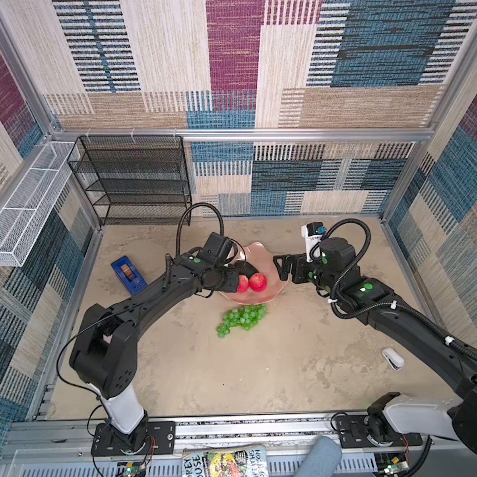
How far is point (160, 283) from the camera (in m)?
0.566
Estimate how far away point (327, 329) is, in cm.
93.7
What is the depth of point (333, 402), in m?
0.804
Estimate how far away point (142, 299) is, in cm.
52.1
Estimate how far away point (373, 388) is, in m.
0.822
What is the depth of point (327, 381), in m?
0.834
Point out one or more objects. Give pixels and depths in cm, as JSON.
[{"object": "green grape bunch", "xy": [245, 317], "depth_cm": 90.0}, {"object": "grey padded cylinder", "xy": [323, 457], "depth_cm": 69.6}]
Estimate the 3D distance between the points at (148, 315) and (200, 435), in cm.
44.4
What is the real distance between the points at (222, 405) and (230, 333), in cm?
19.9
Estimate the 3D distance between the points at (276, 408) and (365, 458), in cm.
23.2
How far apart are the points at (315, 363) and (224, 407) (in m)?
0.283
